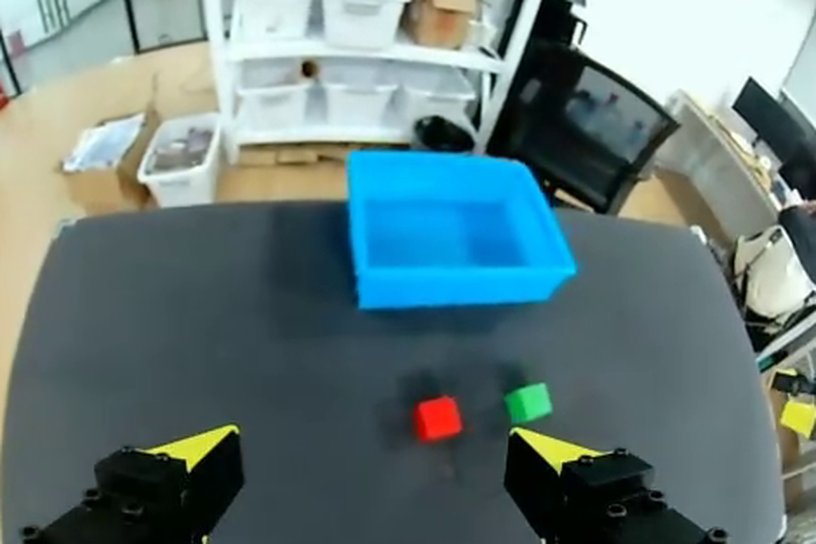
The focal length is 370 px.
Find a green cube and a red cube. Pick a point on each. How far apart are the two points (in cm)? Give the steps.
Green cube: at (528, 400), depth: about 31.0 cm
Red cube: at (439, 419), depth: about 29.2 cm
Offset across the image: about 8.8 cm
Depth offset = 31.0 - 29.2 = 1.8 cm
Straight-line distance = sqrt(offset across the image^2 + depth offset^2) = sqrt(8.8^2 + 1.8^2) = 9.0 cm
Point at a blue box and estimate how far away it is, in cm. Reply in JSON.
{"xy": [468, 285], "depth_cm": 34.5}
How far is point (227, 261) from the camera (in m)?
0.371
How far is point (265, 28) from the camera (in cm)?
101.0
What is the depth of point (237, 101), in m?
1.329
